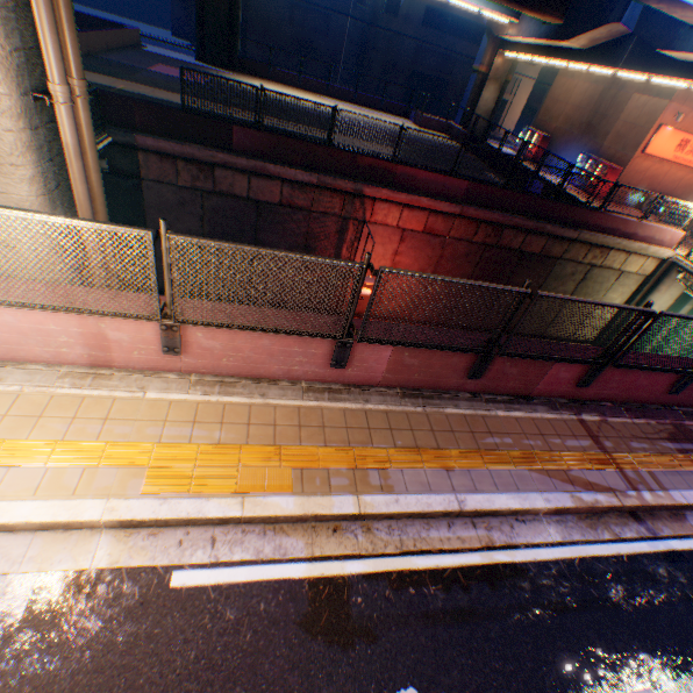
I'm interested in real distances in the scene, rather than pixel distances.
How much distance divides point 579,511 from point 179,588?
5384 mm

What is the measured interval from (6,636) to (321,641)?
2.69 metres

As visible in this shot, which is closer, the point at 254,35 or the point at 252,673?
the point at 252,673

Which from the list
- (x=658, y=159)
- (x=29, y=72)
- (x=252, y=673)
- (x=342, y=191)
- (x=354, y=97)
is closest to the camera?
(x=252, y=673)

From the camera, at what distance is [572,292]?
19.2 meters

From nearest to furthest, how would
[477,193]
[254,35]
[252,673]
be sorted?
[252,673] → [477,193] → [254,35]

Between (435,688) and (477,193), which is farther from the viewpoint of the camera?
(477,193)

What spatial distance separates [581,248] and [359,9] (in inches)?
1392

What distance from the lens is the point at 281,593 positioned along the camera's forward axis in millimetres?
3843

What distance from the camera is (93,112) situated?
11413 mm

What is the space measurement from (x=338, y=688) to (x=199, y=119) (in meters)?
14.8

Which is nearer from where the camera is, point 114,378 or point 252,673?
point 252,673

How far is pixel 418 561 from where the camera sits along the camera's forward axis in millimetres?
4397

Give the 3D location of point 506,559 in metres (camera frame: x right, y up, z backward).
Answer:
(2.04, -2.72, -4.65)

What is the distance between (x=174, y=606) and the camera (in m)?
3.57

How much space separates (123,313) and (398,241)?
13262mm

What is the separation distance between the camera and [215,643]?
11.2 ft

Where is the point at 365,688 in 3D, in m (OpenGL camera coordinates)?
(0.18, -3.18, -3.41)

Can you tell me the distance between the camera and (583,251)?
57.7 ft

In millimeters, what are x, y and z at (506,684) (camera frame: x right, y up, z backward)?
(1614, -3400, -3663)

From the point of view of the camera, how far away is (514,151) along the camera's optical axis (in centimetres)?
3332

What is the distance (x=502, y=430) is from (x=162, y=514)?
5.05 meters

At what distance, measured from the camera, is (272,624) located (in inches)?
143
